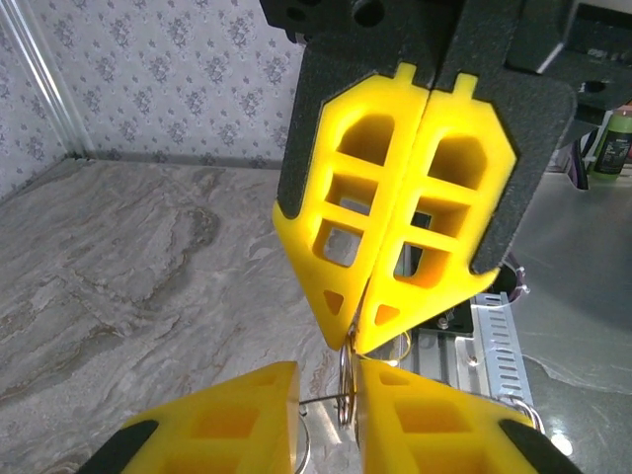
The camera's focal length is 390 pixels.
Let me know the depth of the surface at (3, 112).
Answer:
Around 713 mm.
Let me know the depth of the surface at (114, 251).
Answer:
Around 578 mm.
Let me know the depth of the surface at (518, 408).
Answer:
Around 376 mm.
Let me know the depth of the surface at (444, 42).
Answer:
Around 74 mm.
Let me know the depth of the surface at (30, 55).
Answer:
Around 736 mm.
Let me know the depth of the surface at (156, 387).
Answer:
Around 405 mm.
